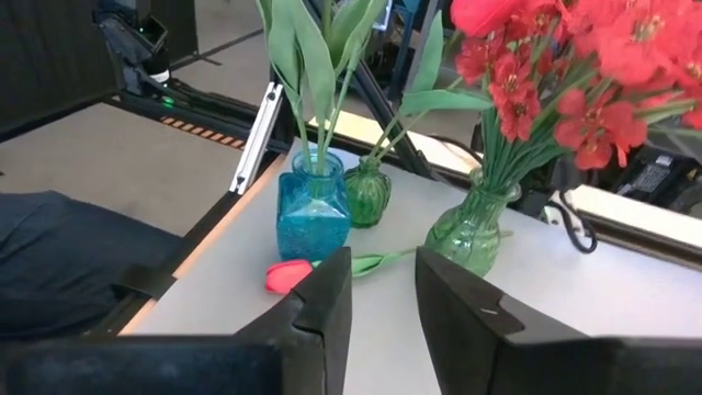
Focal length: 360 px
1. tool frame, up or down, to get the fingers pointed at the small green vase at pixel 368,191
down
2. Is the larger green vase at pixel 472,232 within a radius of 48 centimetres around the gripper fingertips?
yes
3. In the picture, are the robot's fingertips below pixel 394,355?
no
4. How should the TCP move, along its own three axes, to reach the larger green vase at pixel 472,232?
10.6 centimetres right, then 9.6 centimetres down, then 21.9 centimetres forward
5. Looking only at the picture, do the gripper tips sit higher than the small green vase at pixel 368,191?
no
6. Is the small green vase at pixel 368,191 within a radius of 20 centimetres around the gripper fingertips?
no
